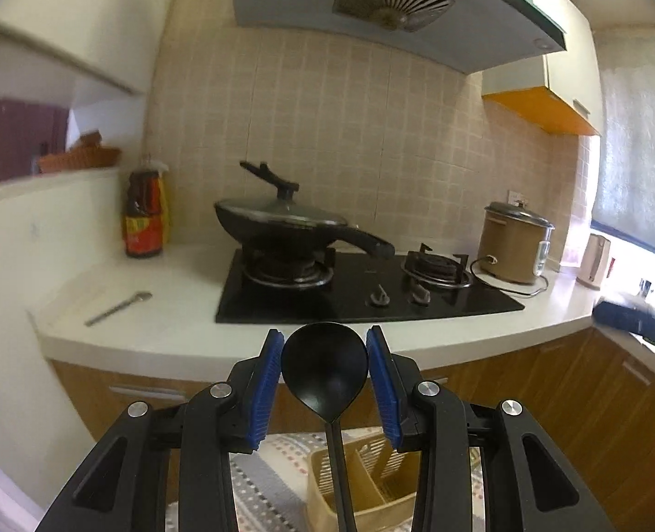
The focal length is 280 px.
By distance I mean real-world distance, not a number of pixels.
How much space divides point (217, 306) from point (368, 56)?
0.910 m

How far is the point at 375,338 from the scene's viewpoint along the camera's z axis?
0.110 m

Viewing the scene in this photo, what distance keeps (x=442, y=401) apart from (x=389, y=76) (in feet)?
3.386

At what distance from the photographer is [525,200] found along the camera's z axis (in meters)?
1.097

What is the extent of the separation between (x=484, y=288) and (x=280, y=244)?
0.565 m

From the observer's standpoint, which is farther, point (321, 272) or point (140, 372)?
point (321, 272)

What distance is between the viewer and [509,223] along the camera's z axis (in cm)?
77.0

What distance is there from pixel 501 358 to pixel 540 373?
0.967ft

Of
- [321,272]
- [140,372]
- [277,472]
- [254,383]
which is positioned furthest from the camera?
[321,272]

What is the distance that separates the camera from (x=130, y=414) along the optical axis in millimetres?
60

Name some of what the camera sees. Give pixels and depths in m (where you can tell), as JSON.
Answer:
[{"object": "brown rice cooker", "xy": [515, 247], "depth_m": 0.770}, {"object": "range hood", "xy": [372, 3]}, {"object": "lidded wok", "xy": [290, 224], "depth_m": 0.505}, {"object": "metal spoon", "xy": [117, 307], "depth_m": 0.417}, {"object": "black plastic ladle", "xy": [325, 367], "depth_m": 0.112}, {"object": "sauce bottle", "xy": [144, 215], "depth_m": 0.631}]

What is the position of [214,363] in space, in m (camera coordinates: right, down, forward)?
(-0.159, 0.138, 0.360)

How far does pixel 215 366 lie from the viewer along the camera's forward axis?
1.188 ft

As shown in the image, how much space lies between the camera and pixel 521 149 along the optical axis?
3.292 feet

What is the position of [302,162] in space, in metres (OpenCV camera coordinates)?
(-0.079, -0.330, 0.861)

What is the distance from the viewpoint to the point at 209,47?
2.145 feet

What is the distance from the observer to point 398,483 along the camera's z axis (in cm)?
28.1
